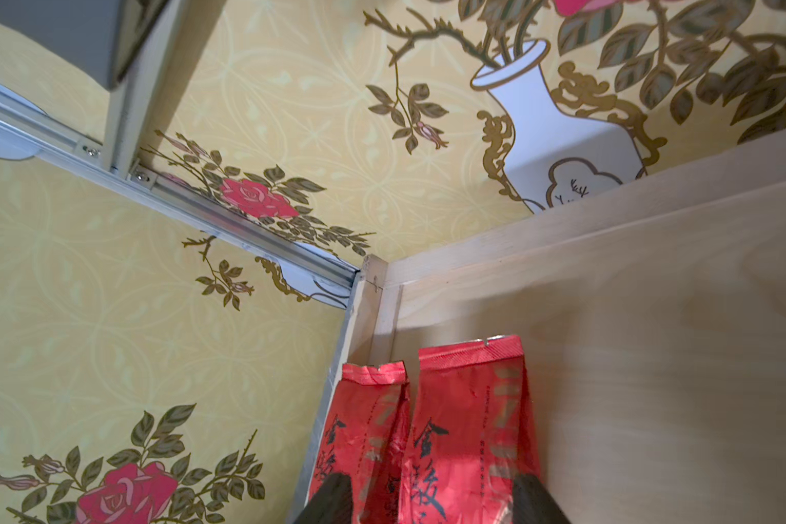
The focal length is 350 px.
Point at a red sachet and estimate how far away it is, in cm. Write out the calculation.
Location: (471, 438)
Opposite edges: (401, 468), (538, 468)
Size in pixels = 538 - 401 = 137 px
True size ~ 5.6 cm
Depth = focal length * true size / size in pixels = 350 * 5.6 / 137 = 14.3 cm
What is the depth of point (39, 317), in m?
0.46
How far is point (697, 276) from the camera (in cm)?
11.8
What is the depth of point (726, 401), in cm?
10.3
